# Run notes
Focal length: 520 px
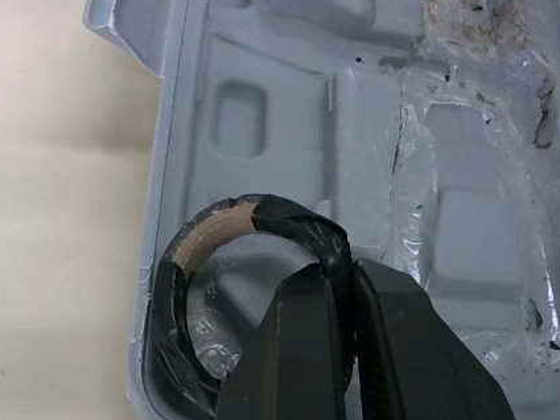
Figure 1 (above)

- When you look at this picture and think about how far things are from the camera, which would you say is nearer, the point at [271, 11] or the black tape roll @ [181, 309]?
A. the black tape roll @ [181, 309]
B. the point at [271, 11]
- A
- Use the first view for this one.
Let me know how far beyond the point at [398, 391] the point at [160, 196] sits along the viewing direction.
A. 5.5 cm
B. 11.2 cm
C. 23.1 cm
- A
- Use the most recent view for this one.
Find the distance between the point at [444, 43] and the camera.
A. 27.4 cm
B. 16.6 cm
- B
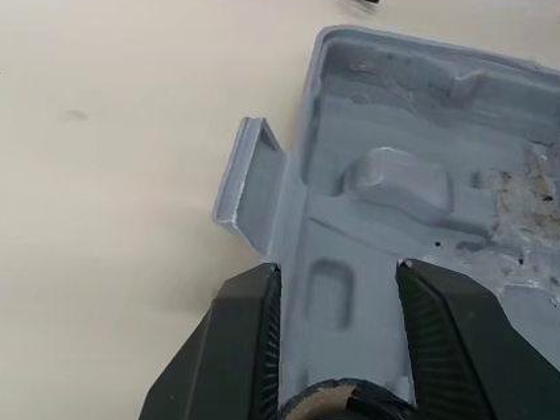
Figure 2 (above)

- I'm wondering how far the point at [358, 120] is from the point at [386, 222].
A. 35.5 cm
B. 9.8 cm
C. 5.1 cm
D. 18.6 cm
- C
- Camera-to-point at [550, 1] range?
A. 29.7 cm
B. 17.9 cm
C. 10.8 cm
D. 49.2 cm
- A
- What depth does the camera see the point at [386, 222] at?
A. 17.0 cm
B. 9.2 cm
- A
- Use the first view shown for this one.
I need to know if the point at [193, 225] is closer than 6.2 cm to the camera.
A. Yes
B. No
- B
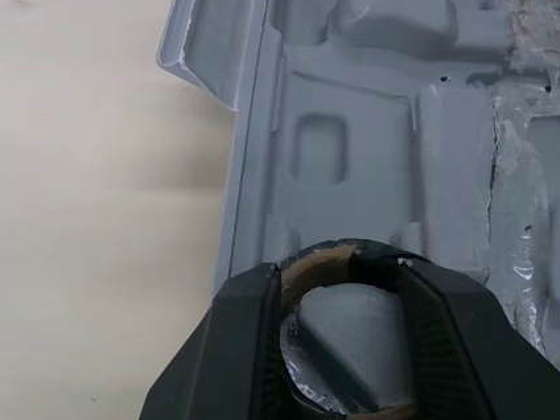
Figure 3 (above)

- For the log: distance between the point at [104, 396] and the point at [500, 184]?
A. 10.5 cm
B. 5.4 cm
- A
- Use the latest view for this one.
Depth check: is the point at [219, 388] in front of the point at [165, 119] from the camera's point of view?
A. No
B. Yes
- B
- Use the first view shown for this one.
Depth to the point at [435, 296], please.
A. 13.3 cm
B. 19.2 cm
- A
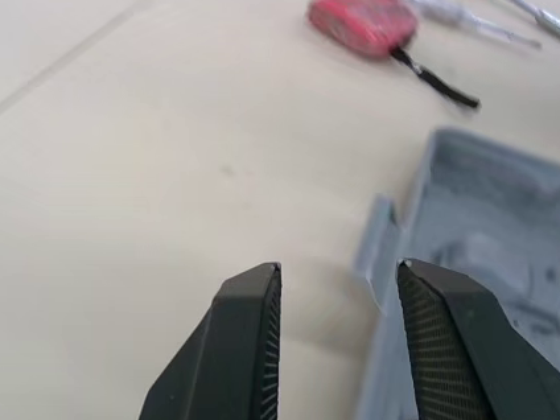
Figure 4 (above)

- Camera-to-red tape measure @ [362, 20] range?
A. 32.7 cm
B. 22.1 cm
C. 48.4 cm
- A
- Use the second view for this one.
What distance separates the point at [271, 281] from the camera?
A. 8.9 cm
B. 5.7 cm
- A
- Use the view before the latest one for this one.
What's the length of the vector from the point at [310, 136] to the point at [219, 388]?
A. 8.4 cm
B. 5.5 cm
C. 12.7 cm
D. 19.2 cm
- A
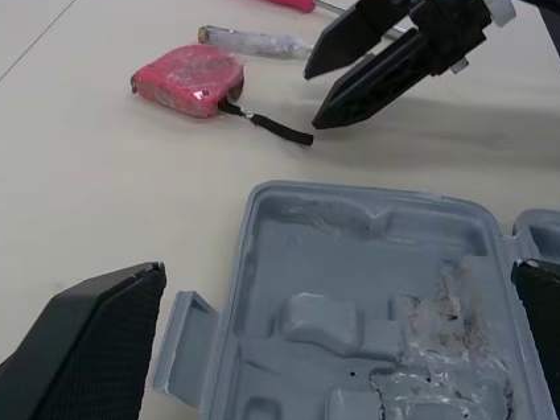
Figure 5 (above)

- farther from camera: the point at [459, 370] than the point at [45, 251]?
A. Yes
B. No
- B
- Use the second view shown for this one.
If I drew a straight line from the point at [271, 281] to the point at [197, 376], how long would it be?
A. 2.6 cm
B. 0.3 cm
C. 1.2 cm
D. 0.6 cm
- A
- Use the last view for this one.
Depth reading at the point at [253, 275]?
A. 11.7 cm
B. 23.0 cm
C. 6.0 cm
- B
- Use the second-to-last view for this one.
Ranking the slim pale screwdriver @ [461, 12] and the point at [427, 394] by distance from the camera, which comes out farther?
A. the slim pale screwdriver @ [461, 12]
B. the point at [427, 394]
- A
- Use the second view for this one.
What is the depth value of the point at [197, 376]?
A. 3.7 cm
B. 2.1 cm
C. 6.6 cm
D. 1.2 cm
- C
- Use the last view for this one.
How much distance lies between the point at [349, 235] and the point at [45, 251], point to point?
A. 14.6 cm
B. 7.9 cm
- A
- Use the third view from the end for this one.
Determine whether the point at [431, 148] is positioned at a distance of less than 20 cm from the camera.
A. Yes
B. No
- A
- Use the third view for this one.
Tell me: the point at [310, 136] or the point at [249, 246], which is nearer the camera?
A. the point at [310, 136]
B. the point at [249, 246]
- B
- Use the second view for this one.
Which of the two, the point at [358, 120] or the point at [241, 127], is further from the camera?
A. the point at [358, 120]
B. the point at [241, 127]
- A
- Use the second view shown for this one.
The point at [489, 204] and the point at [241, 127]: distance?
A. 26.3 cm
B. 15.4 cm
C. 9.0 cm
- C
